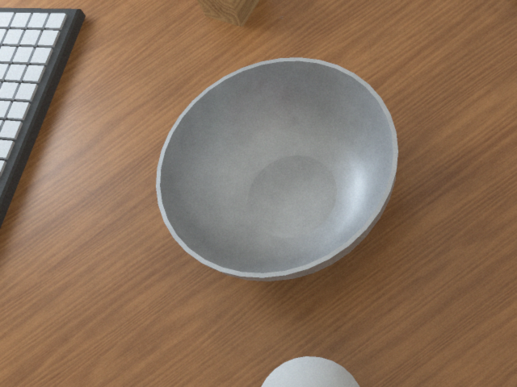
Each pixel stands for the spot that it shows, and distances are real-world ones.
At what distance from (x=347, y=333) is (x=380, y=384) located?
40 mm

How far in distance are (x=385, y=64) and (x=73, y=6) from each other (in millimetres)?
308

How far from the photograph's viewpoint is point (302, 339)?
0.526 metres

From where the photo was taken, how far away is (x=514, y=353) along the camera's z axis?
0.484m

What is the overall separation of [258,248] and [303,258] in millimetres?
37

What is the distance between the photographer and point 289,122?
0.591 metres

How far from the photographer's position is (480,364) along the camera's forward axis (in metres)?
0.486

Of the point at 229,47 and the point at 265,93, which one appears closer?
the point at 265,93

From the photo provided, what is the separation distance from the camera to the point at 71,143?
25.96 inches

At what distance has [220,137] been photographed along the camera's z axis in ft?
1.934

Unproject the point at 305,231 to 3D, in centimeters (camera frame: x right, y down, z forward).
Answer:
(3.3, 2.7, 55.7)

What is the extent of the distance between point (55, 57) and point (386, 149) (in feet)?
1.056

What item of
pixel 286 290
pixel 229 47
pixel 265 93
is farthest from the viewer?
pixel 229 47

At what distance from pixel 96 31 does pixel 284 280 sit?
311mm

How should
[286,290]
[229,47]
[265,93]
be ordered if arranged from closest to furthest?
[286,290]
[265,93]
[229,47]

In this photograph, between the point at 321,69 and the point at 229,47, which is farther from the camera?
the point at 229,47

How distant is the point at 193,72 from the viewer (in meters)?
0.657

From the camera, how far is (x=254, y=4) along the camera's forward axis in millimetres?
667

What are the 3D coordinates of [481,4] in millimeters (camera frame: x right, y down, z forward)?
(172, -146, 607)

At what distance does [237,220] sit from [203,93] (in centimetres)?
9.6

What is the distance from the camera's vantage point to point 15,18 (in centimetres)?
72.4

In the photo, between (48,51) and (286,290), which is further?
(48,51)

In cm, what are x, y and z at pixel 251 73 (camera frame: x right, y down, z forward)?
(-0.5, -8.7, 57.2)
